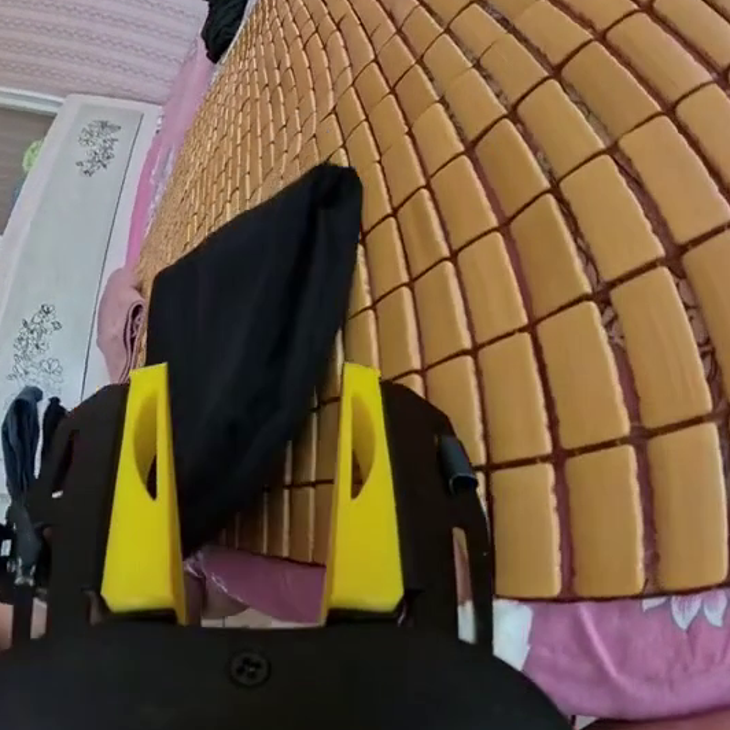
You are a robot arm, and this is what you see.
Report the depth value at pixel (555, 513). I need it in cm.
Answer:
10.4 cm
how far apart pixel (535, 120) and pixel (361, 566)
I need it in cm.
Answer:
15.2 cm
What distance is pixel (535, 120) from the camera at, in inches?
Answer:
4.8 in
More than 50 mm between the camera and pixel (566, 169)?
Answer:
yes
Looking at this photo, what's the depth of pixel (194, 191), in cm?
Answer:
54.4 cm
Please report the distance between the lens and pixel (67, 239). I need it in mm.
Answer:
1095 mm
